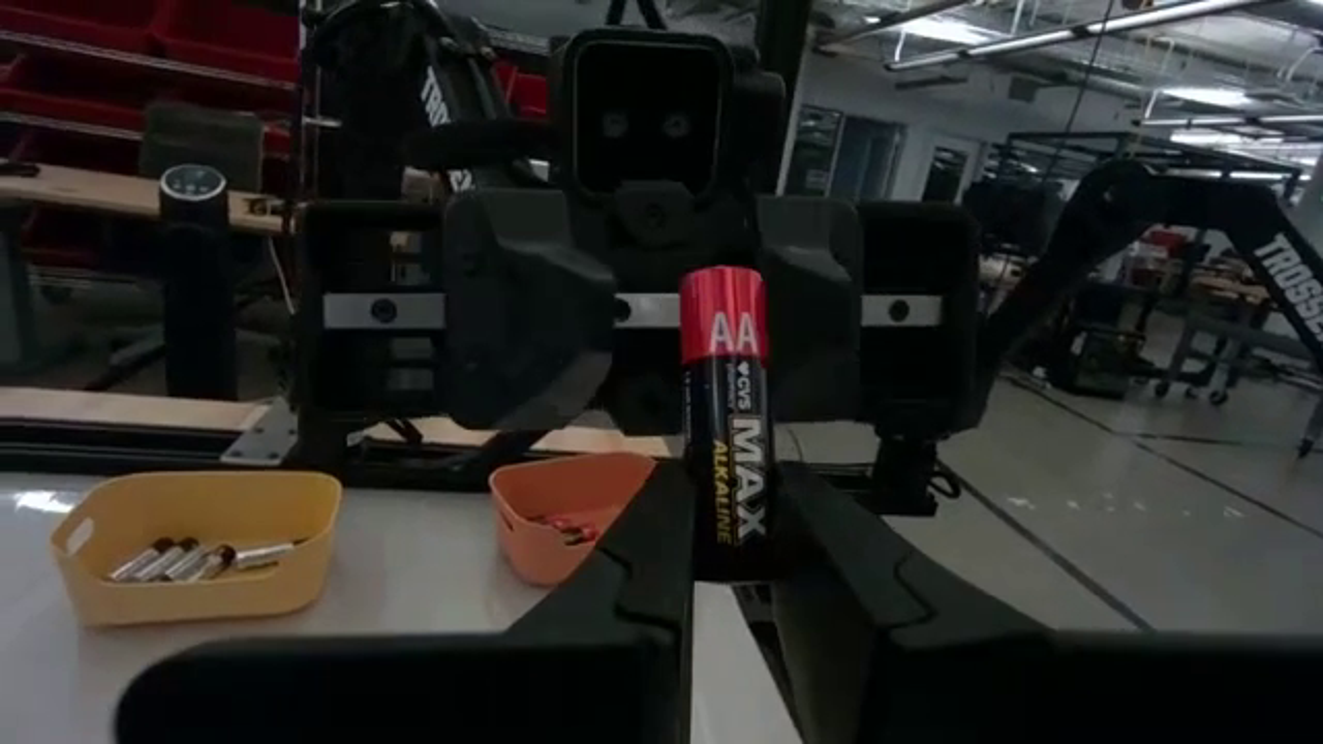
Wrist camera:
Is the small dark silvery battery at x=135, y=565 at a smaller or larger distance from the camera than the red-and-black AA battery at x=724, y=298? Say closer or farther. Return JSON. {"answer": "farther"}
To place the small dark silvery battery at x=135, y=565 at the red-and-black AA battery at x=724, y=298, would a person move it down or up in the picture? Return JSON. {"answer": "up"}
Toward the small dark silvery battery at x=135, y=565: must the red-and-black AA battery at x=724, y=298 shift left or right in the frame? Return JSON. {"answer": "left"}
